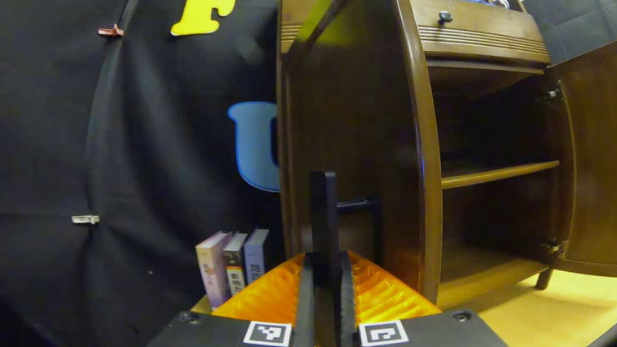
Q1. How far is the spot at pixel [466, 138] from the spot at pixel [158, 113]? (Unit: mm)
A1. About 1013 mm.

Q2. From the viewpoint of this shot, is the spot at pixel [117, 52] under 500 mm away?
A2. nope

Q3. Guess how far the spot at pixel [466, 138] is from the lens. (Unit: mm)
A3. 730 mm from the camera.

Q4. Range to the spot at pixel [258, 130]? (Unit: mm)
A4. About 842 mm.

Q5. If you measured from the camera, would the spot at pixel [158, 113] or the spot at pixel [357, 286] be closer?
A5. The nearer one is the spot at pixel [357, 286].

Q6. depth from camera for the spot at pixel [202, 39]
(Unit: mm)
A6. It's roughly 787 mm from the lens.

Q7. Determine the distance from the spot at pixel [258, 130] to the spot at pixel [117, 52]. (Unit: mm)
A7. Roughly 662 mm in a straight line.

